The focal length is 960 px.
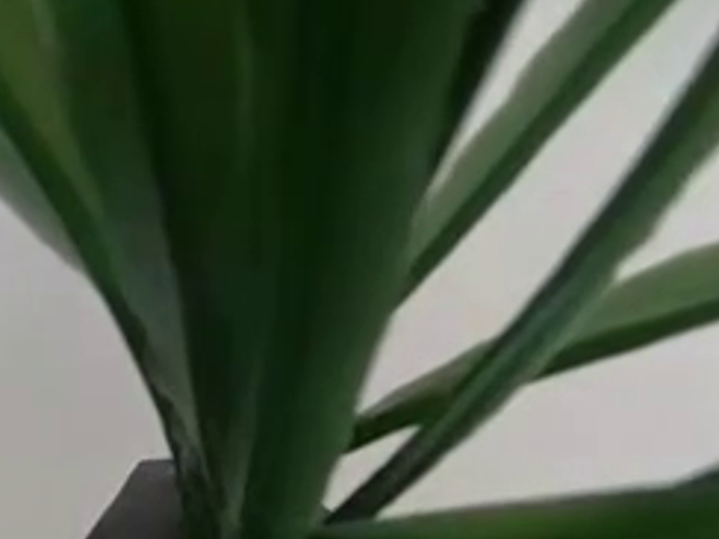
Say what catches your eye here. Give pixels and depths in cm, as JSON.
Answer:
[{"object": "green stems", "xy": [337, 240], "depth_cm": 6.9}]

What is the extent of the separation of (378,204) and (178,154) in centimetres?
1.5

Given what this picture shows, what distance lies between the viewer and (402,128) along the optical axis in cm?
6.7

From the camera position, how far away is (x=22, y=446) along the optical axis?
325 millimetres

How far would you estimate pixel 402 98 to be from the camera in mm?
66

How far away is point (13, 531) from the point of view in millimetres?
304

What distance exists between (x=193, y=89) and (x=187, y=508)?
40 mm

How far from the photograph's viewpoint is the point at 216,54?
67 millimetres

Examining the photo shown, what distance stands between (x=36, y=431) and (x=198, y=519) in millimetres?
270

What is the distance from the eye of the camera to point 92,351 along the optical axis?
35.6cm

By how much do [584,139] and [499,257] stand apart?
0.08m

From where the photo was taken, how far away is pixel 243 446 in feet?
0.25

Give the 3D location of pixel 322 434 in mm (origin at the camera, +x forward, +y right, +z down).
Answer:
(77, -3, 13)

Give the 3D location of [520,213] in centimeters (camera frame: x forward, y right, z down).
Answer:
(41.5, 6.2, -2.2)

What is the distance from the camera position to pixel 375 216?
69 millimetres
